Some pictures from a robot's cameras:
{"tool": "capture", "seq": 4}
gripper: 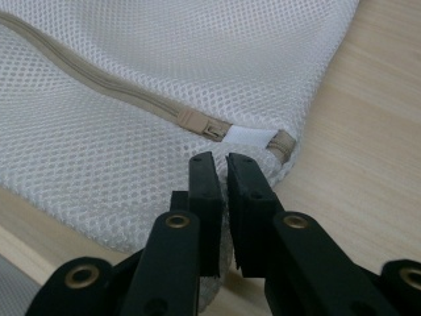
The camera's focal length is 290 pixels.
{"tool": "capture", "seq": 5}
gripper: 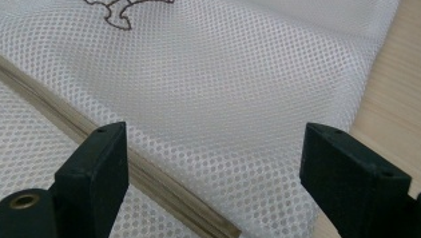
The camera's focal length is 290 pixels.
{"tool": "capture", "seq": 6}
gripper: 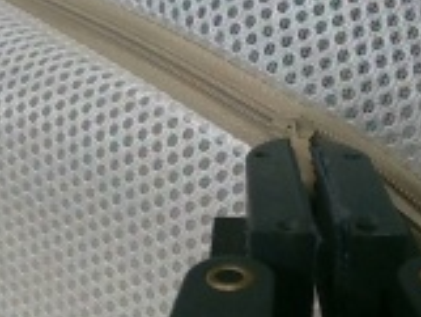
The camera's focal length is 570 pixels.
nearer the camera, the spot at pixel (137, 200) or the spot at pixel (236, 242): The spot at pixel (236, 242)
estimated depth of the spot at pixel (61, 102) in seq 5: 16 centimeters
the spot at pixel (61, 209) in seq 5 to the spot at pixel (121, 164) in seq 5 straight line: 2 centimeters
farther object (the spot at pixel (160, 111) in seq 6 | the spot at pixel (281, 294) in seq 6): The spot at pixel (160, 111) in seq 6
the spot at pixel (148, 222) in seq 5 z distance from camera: 14 centimeters
